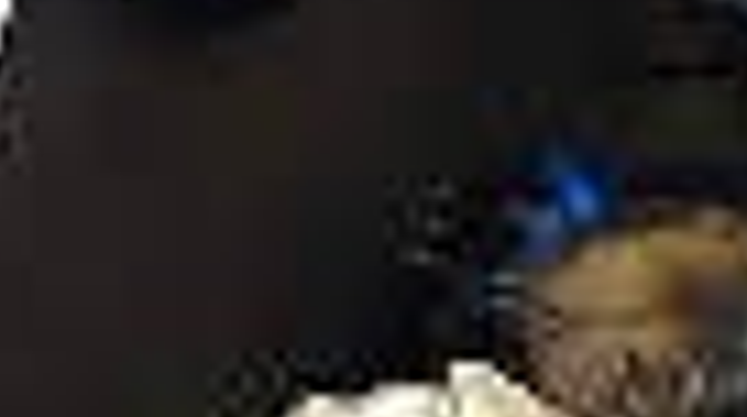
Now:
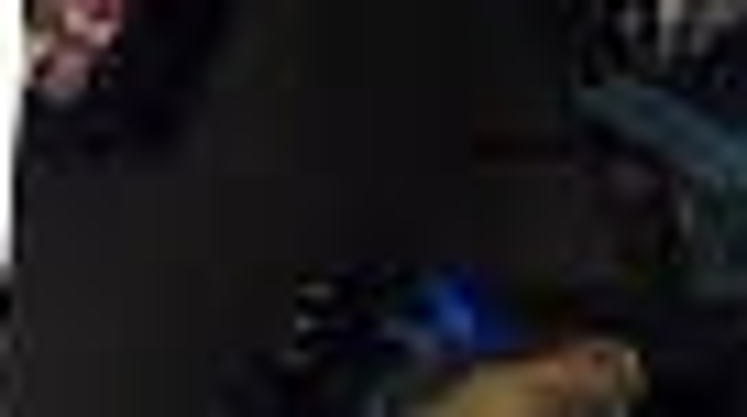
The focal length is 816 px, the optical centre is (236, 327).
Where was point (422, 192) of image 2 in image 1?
[551, 105]
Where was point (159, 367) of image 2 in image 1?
[278, 249]
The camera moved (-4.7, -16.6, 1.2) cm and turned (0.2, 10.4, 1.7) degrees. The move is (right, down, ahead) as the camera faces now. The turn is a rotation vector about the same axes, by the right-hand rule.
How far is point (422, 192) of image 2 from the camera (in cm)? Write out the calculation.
Same point in image 1: (551, 105)
Lens distortion: too large to triangulate
Estimated depth ≈ 152.0 cm
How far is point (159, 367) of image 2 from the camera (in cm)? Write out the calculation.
Same point in image 1: (278, 249)
Lens distortion: small
With the camera's turn undone = (278, 249) rotated by (-0.2, -10.4, -1.7) degrees = (127, 252)
Parallax in y = 252 - 367 = -115 px
Pixels from centre = 252 - 327 = -75 px
Depth = (focal length × move down - pixels from centre × move ahead) / parallax = (816 × (-16.6) - (-75) × 1.2) / (-115) = (-13545.6 - (-90)) / (-115) = -13455.6 / (-115) = 117.0 cm
